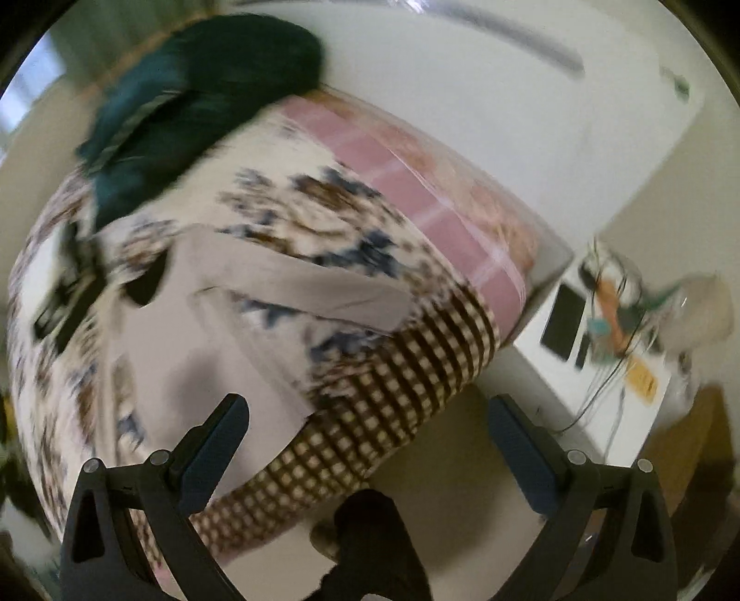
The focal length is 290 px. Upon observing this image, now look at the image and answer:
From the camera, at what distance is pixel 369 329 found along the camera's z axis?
48.0 cm

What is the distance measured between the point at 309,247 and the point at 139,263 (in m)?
0.442

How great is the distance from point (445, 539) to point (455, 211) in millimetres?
1048

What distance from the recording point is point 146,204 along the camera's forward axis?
575mm

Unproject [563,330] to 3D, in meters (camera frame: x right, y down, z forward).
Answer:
(0.427, 0.036, 0.503)

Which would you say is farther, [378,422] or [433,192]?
[433,192]

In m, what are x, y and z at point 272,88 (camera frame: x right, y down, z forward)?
(-0.278, -0.672, 0.612)

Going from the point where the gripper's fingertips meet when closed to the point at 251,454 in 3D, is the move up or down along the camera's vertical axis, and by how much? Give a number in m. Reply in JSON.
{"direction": "down", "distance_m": 0.197}

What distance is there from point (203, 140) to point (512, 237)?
32.99 inches

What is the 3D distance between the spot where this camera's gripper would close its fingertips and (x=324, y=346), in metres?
0.349

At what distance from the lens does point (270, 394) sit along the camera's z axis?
17.28 inches

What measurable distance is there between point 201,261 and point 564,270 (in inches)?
33.02

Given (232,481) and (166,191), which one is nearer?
(232,481)

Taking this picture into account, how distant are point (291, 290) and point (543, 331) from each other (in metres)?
0.510

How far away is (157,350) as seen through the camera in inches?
18.05

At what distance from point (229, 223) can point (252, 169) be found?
16.7 centimetres

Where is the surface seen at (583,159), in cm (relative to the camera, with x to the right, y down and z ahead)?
(43.5, -30.8, 37.3)

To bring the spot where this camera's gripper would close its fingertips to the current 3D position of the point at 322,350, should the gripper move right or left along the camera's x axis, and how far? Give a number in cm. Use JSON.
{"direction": "left", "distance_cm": 7.3}

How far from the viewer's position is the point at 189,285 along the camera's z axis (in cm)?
50.0

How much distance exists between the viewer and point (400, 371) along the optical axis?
1.520ft

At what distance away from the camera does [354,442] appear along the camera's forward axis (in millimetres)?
427

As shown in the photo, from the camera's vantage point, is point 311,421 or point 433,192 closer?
point 311,421

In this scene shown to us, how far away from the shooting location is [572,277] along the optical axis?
53.8 cm

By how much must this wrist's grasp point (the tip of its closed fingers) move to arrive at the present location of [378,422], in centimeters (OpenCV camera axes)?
(2.0, 14.2, 31.1)

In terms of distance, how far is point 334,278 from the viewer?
0.506 metres
